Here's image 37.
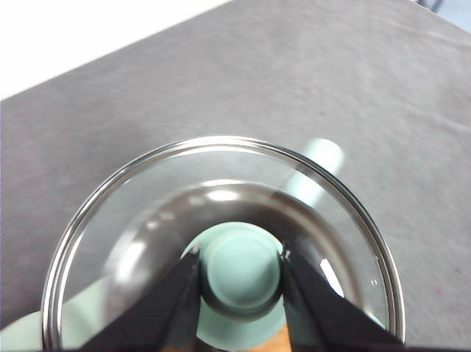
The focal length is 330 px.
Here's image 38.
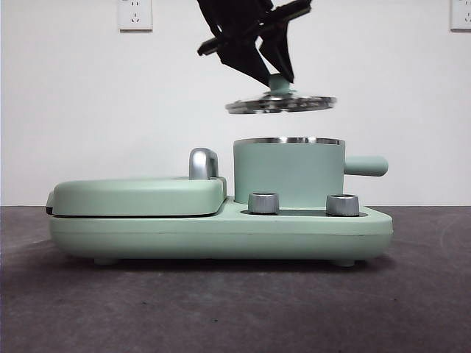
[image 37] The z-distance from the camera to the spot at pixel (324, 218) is eighteen centimetres.
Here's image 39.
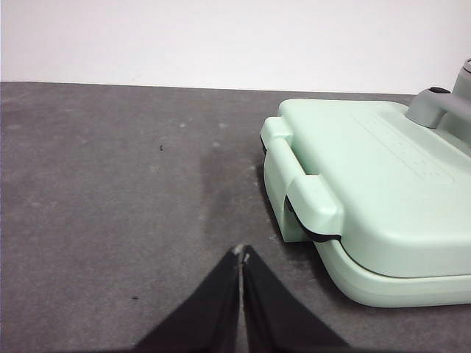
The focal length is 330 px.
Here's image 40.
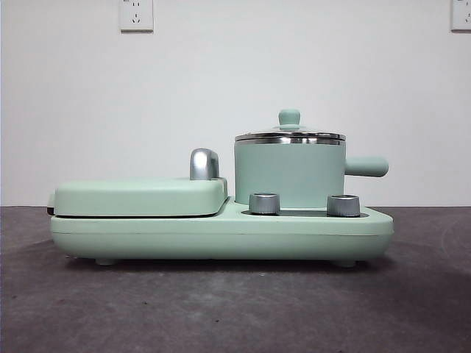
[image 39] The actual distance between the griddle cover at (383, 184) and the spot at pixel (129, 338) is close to twenty-one centimetres.
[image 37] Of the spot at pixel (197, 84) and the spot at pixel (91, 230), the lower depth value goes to the spot at pixel (91, 230).
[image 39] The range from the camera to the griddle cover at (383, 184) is twenty-four centimetres.
